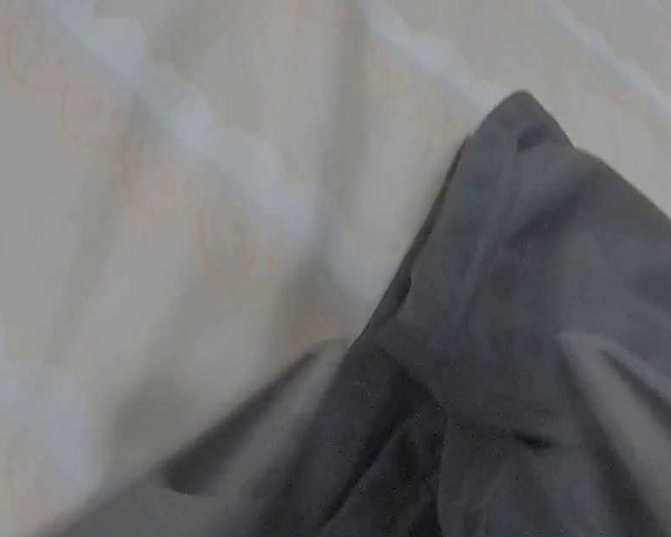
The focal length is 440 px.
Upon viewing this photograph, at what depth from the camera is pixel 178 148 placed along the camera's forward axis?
0.118 metres

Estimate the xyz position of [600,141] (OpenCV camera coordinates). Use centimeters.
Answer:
(10.4, -4.6, 15.2)

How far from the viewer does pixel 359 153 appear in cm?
13.0

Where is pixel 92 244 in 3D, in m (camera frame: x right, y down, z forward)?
(-0.060, -0.003, 0.110)

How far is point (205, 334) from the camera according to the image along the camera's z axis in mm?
113

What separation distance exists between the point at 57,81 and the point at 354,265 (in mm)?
98

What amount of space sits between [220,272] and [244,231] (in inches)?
0.47

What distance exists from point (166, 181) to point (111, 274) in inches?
1.05

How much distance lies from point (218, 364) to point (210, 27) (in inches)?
3.79

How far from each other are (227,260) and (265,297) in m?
0.013

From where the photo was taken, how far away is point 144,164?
11.6 centimetres

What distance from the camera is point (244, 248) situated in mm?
118

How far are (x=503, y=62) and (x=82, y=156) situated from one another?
5.70 inches

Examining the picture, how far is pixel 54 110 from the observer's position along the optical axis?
0.369 ft

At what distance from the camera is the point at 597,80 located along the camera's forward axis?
159 mm

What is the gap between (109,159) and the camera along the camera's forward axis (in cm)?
11.4

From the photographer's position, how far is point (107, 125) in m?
0.115

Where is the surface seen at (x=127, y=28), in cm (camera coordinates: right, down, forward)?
(-6.7, -6.6, 12.0)

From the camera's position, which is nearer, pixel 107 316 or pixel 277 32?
pixel 107 316

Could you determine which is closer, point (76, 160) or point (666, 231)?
point (76, 160)

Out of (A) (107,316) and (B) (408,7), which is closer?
(A) (107,316)
